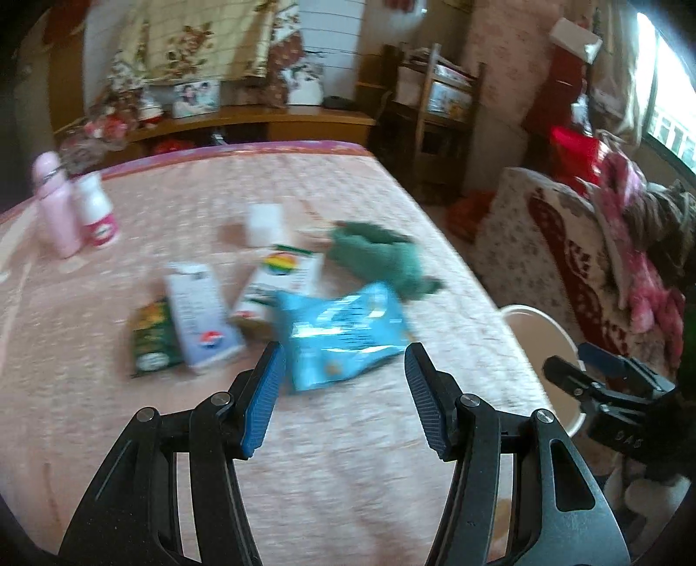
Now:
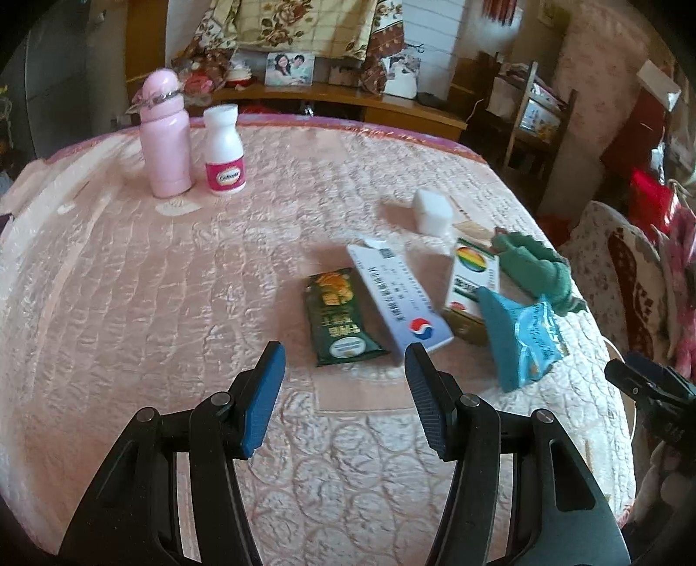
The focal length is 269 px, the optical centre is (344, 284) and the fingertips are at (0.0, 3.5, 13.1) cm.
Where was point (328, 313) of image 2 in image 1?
[140, 336]
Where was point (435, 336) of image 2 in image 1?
[225, 345]
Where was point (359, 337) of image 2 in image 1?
[162, 352]
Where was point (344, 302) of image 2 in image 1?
[151, 326]
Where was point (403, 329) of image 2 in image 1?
[195, 342]
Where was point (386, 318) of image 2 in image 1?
[182, 334]
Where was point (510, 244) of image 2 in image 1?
[343, 235]
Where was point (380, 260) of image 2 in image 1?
[191, 284]
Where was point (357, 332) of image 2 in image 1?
[158, 348]
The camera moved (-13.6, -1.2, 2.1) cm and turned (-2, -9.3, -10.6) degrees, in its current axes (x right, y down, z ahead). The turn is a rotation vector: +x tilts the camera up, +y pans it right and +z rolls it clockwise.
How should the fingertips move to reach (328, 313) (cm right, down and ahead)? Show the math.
In image 1: (140, 336)
Lens distortion: too large to triangulate
Depth ≈ 18.2 cm
Right of the camera = (x - centre x) × depth / focal length = (328 - 344) × 18.2 / 269 = -1.1 cm
Down from the camera = (y - centre y) × depth / focal length = (313 - 284) × 18.2 / 269 = 2.0 cm
From the fingertips = (right, down, depth) - fingertips = (-1.1, 2.0, 18.2) - (0.0, 3.5, 13.1) = (-1.1, -1.5, 5.1) cm
Between the fingers? no
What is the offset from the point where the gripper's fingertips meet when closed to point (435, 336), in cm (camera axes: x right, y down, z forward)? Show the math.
In image 1: (225, 345)
Lens distortion: too large to triangulate
Depth ≈ 18.7 cm
Right of the camera ≈ 6.7 cm
Down from the camera ≈ 3.8 cm
From the fingertips = (right, down, depth) - fingertips = (6.7, 3.8, 18.7) - (0.0, 3.5, 13.1) = (6.7, 0.3, 5.6) cm
Between the fingers? no
